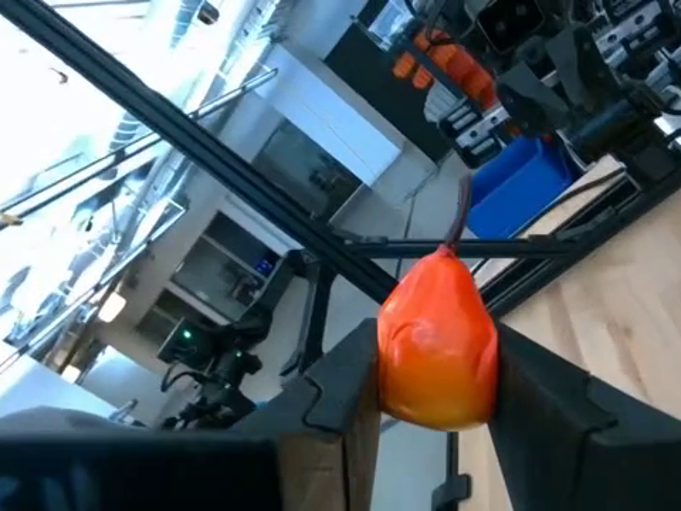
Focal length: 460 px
Point column 87, row 354 has a depth from the camera of 506 centimetres.
Point column 107, row 398 is at a depth of 492 centimetres.
The orange-red fruit at column 440, row 341 sits 9 centimetres from the camera.
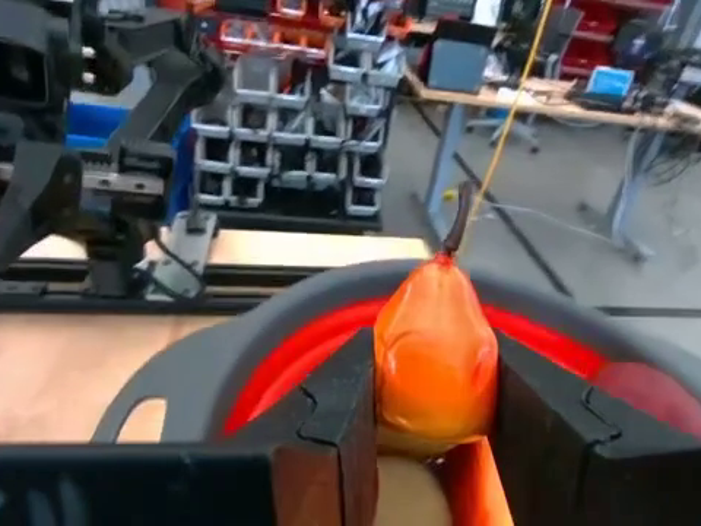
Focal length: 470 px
Point column 617, row 136 has a depth from the camera of 494 centimetres.
Point column 643, row 124 is at a depth of 221 centimetres.
Point column 200, row 309 sits 53 centimetres from the camera.
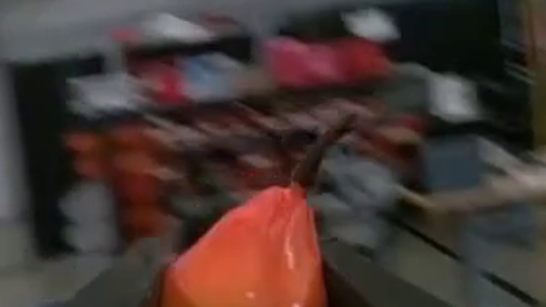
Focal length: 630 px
Point column 51, row 20 has a depth from the camera of 489 centimetres.
Point column 141, row 12 is at a depth of 493 centimetres.
Point column 328, row 101 sits 240 centimetres from the camera.
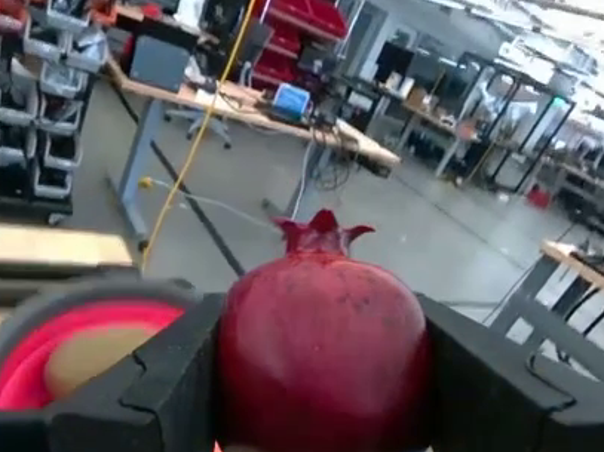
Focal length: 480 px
The dark red fruit at column 324, row 354 has a depth from the camera of 8 centimetres.
Point column 493, row 65 is at a depth of 571 centimetres.
Point column 46, row 11 sits 178 centimetres from the camera.
